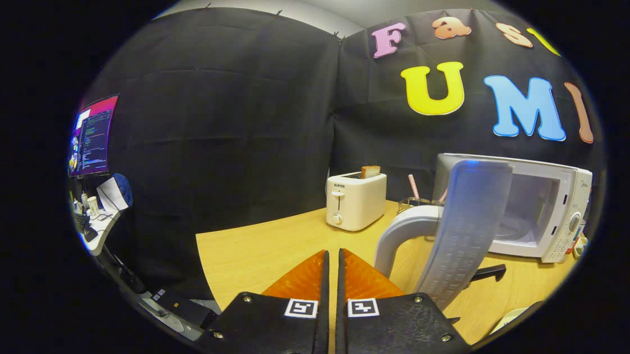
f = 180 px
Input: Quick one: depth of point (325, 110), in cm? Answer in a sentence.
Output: The distance between the lens and point (325, 110) is 96.4 cm.
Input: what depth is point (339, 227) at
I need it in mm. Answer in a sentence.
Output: The distance from the camera to point (339, 227) is 494 mm.
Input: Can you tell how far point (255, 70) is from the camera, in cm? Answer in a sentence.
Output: Along the camera's viewing axis, point (255, 70) is 71.6 cm out.
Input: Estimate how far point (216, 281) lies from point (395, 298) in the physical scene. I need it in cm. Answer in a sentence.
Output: The estimated distance from point (216, 281) to point (395, 298) is 34.4 cm.
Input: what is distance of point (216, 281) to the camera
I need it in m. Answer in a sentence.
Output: Point (216, 281) has a depth from the camera of 0.258 m.
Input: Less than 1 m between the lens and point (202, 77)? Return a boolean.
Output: true
